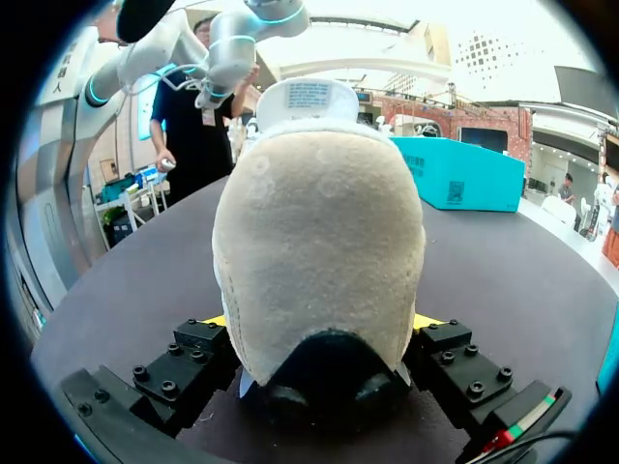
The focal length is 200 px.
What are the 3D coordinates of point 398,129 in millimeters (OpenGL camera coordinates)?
(2228, 3219, -5130)

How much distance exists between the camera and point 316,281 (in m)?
0.052

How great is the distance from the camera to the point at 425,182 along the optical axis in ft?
1.300

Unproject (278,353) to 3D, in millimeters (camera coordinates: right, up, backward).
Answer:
(-14, -35, -54)

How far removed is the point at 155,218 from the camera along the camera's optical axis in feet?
1.188

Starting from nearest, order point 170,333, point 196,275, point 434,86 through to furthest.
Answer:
1. point 170,333
2. point 196,275
3. point 434,86

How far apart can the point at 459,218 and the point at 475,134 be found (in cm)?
663.2

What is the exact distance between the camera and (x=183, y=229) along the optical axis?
29.9cm

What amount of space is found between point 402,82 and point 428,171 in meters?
7.404

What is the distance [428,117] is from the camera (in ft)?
16.730

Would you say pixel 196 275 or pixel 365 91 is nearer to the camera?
pixel 196 275

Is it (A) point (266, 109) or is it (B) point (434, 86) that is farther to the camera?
(B) point (434, 86)

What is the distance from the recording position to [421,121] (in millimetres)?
5109

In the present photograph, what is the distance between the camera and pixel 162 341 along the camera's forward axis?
10.5 cm

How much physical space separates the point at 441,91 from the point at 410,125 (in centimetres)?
193.9

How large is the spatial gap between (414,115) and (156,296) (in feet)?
23.861

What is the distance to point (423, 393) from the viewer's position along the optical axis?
79mm

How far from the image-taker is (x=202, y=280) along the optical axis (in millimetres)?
177

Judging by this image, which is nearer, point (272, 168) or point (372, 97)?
point (272, 168)

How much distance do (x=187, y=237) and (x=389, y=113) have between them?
7136 millimetres

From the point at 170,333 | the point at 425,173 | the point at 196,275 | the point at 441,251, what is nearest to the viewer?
the point at 170,333

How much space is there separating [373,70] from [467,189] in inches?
301.26

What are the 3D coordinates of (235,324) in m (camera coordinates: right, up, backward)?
(-0.029, -0.028, -0.058)
